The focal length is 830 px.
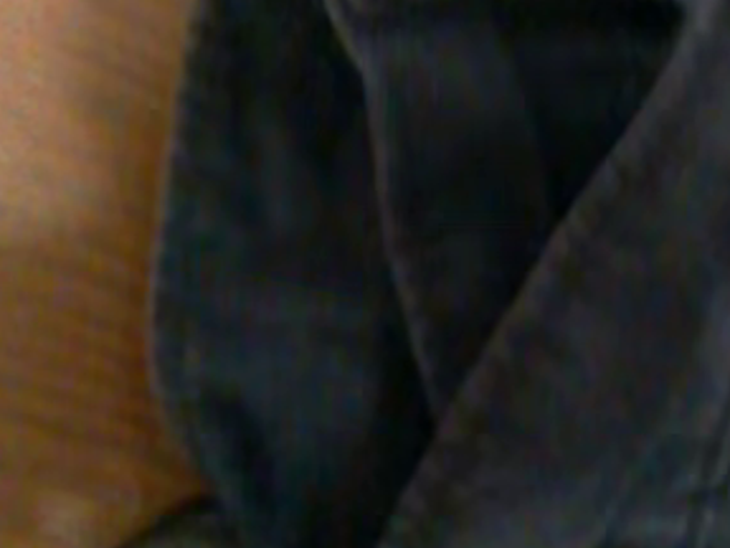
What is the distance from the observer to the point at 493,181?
0.369ft

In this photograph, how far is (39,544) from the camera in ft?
0.321

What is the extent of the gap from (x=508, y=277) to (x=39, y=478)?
0.061 meters

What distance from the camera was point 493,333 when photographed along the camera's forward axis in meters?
0.115

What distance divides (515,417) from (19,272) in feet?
0.212

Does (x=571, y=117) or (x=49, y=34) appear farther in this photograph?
(x=571, y=117)

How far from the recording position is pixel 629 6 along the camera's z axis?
114mm

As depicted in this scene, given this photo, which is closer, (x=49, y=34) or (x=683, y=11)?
(x=49, y=34)

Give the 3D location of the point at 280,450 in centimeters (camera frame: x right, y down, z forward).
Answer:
(-1.0, 2.1, 10.4)

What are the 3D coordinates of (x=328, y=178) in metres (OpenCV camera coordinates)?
(-0.004, -0.012, 0.105)

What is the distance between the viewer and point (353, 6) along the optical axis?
3.94 inches

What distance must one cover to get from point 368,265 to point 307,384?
0.055ft

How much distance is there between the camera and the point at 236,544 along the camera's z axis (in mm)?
95

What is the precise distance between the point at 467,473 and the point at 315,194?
0.044 m

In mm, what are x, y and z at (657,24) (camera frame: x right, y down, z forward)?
(44, -37, 116)

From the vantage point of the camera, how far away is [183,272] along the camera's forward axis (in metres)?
0.098

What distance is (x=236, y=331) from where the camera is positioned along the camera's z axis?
0.334ft

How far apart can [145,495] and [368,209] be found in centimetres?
4.2

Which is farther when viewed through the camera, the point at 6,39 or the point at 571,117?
the point at 571,117

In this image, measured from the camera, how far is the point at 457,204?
0.365 feet

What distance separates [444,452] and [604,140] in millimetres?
51
